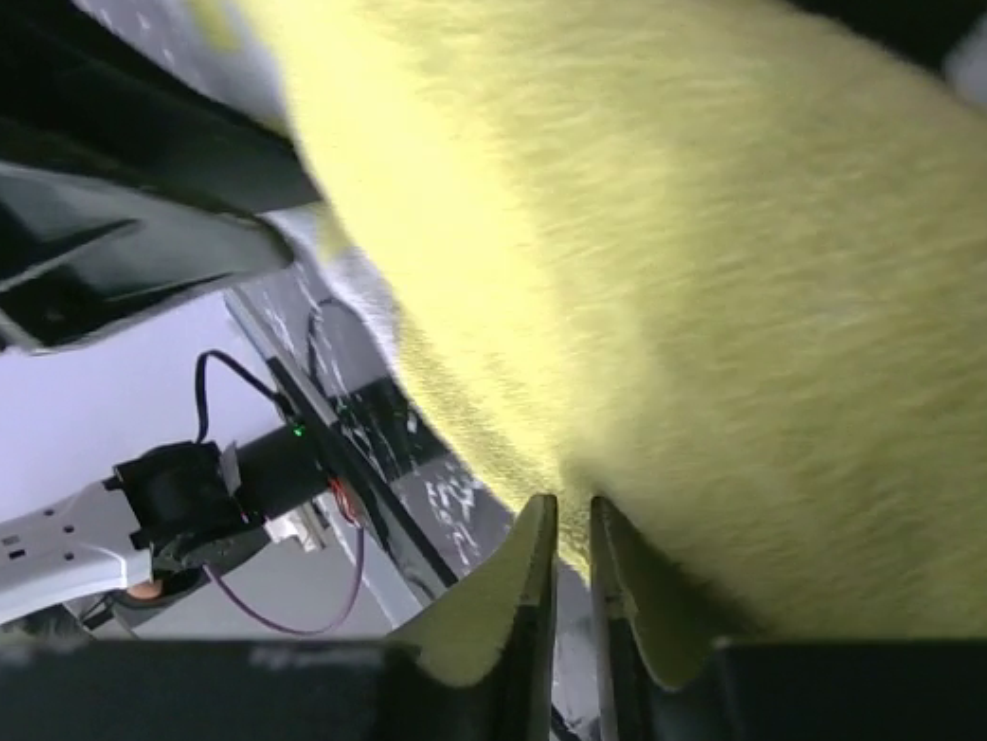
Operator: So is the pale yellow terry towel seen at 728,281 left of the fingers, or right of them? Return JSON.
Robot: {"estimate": "right"}
